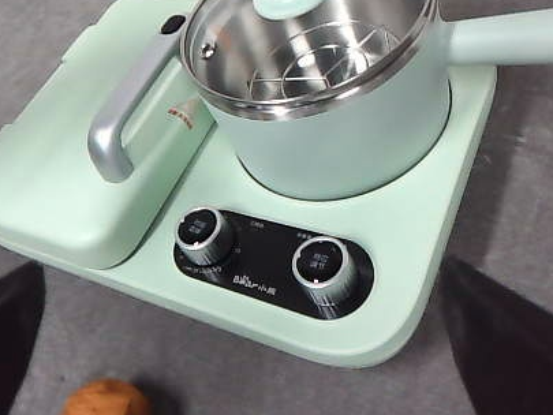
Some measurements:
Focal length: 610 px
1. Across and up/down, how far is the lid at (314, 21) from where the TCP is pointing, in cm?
right by 4.3 cm; up by 0.2 cm
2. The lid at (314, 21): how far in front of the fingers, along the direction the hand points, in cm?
about 25.8 cm
